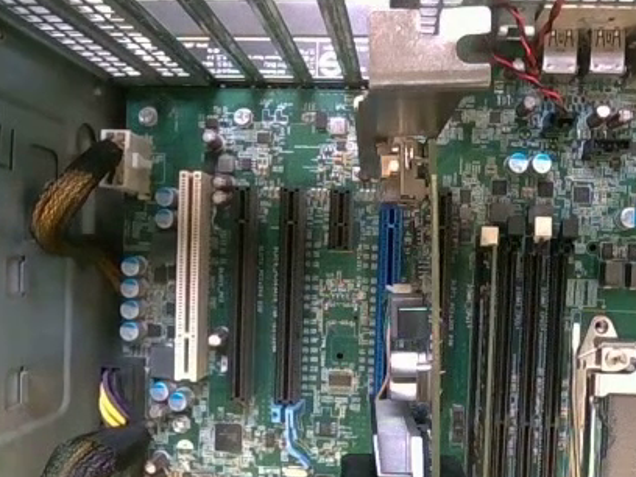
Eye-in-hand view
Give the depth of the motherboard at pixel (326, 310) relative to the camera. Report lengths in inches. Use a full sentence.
The camera is separated from the motherboard at pixel (326, 310) by 10.1 inches.

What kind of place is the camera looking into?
Inside an open computer case

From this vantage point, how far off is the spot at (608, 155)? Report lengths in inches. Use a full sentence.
The spot at (608, 155) sits 9.5 inches from the camera.

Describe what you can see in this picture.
The photo looks down on a green circuit board full of slots, chips and small round capacitors. A card stands upright in one of the slots, and longer dark slots run along the right side. Bundled cables come in from the left, next to a grey metal panel.

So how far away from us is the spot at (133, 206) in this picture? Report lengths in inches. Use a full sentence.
From the viewpoint of this photo, the spot at (133, 206) is 10.5 inches away.

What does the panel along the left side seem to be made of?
It seems to be made of grey metal.

